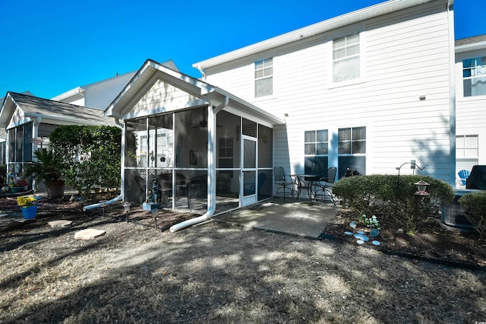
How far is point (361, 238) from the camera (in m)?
3.625
